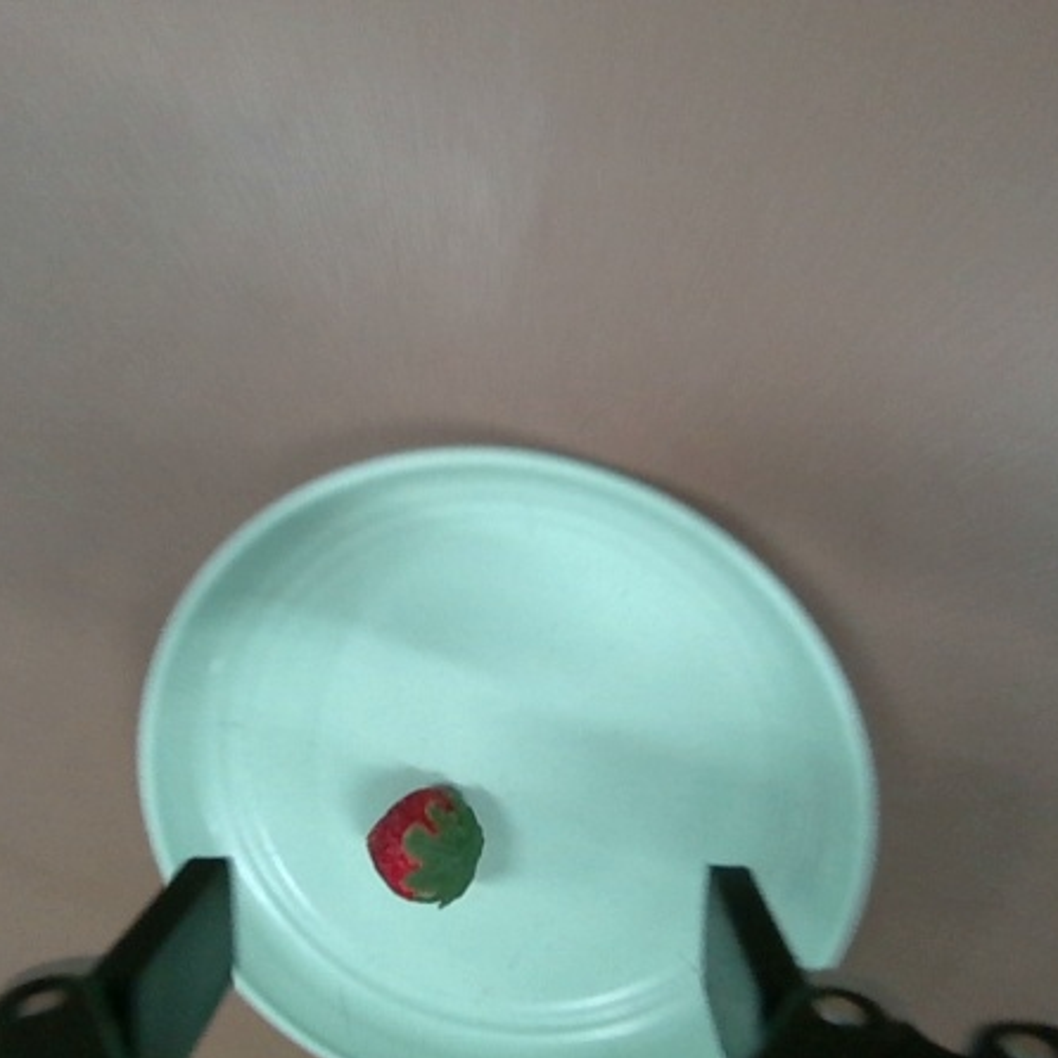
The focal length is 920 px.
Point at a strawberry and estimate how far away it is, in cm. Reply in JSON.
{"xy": [428, 840], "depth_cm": 24.7}
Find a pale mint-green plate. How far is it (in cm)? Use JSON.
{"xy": [511, 627], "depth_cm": 25.4}
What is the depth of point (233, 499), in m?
0.264
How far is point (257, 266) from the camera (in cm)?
24.5
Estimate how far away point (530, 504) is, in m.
0.237
